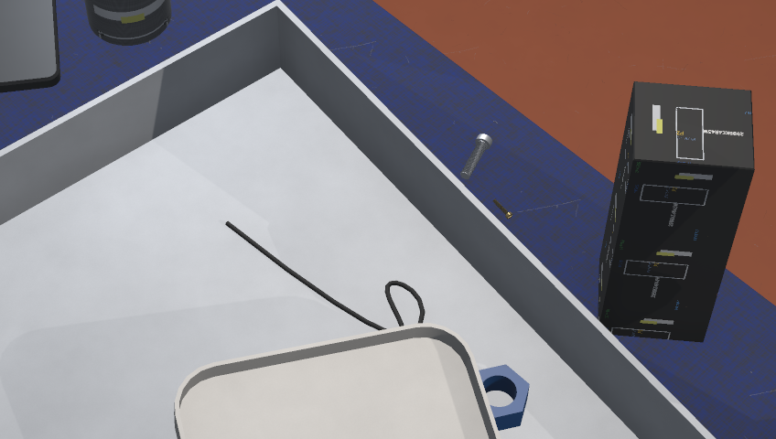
1. Looking at this photo, would you say the bolt seen at (476, 155) is nearer to the camera than the box seen at (674, 208)?
No.
2. Looking at this photo, would you say the point at (614, 158) is nearer to the camera than the nut seen at (511, 387)?
No.
3. Looking at this photo, would you say the point at (229, 187) is nearer to the camera than the point at (695, 426)?
No.
4. I'd like the distance from the camera to the point at (275, 41). Tell me briefly.
136 centimeters, roughly.
